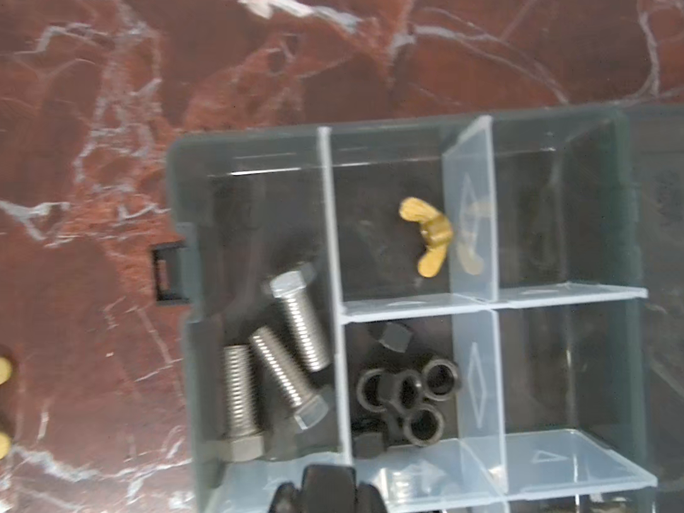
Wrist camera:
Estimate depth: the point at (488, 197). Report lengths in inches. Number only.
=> 6.9
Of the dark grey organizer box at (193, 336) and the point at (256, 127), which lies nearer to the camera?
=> dark grey organizer box at (193, 336)
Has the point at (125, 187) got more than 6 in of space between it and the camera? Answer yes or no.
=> Yes.
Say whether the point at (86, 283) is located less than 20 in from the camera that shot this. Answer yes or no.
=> Yes.
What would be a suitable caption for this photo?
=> Compartment box of assorted metal fasteners
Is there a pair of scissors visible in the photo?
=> No, there is not.
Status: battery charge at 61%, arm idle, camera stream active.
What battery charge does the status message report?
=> 61%
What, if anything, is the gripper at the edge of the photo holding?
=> The gripper does not appear to be holding anything.
